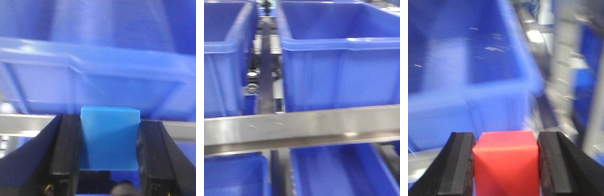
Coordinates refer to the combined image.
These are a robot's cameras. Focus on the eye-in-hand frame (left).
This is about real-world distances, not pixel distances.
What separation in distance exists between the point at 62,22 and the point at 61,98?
0.803 feet

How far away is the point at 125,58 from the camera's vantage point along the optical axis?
0.205m

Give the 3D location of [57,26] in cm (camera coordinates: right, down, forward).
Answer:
(-9.1, -16.3, 45.5)

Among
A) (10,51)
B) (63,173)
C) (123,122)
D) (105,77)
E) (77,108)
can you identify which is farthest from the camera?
(77,108)

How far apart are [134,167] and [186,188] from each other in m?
0.053

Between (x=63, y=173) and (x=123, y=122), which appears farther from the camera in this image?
(x=123, y=122)

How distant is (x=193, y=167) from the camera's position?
0.080 metres

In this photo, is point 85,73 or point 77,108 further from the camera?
point 77,108

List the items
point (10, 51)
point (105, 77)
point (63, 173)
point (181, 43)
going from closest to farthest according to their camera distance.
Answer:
point (63, 173)
point (10, 51)
point (105, 77)
point (181, 43)

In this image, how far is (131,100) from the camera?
29.4 centimetres

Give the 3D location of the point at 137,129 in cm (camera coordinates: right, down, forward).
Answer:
(2.2, 1.8, 11.5)

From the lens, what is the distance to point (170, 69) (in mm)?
211

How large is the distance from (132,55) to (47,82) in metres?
0.114

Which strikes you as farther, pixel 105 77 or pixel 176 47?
pixel 176 47

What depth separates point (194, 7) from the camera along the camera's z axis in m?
0.414

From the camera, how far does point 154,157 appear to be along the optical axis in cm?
8.7

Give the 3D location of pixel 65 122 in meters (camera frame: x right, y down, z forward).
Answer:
(-0.017, 0.013, 0.106)

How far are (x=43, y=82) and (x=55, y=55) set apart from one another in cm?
6.8

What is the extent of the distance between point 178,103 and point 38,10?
358 mm

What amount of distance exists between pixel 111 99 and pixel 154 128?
0.579ft

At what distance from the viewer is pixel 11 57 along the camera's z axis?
0.204m

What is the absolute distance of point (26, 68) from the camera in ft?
0.737

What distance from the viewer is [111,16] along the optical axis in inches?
19.11
